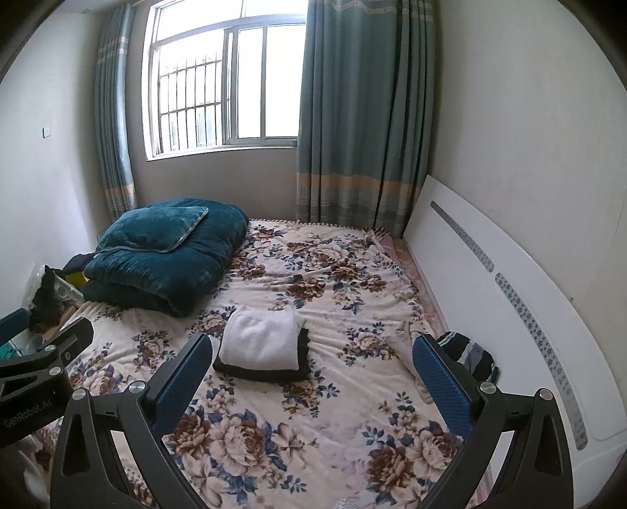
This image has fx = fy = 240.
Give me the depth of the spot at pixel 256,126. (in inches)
60.4 in or so.

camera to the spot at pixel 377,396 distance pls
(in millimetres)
It's 655 mm away.

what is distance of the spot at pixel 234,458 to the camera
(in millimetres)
469 mm or so.

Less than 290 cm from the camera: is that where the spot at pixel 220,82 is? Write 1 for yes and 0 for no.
1

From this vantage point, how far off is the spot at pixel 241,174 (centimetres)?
Estimated at 162.3 cm.

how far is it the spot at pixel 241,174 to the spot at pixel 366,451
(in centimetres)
Approximately 176.2 cm.

